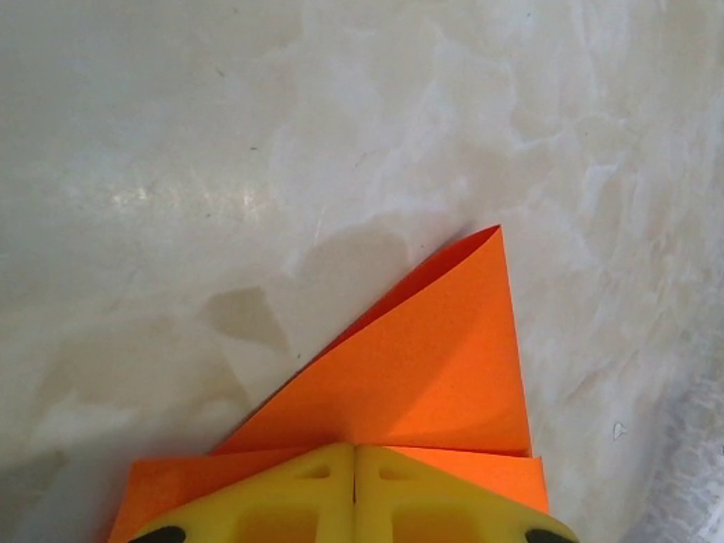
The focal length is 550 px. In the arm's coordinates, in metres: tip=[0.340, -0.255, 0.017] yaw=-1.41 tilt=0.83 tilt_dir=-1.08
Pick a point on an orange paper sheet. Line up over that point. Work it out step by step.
Orange paper sheet: pixel (422, 379)
Going straight down, the gripper lands at: (343, 466)
Offset right in the picture ≈ 0.014 m
Offset up in the picture ≈ 0.013 m
Picture right, in the arm's axes = (cos(yaw), sin(yaw)) = (cos(-1.41), sin(-1.41)) = (0.160, -0.987)
Picture up, in the arm's axes = (-sin(yaw), cos(yaw)) = (0.987, 0.160)
Move = offset right · picture right + offset up · picture up = 0.014 · (0.160, -0.987) + 0.013 · (0.987, 0.160) = (0.015, -0.012) m
Target = tip + move = (0.340, -0.255) + (0.015, -0.012) = (0.355, -0.267) m
Length of the move = √(0.015² + (-0.012)²) = 0.019 m
Lined up to begin with (within 0.02 m)? 0.019 < 0.02, so yes
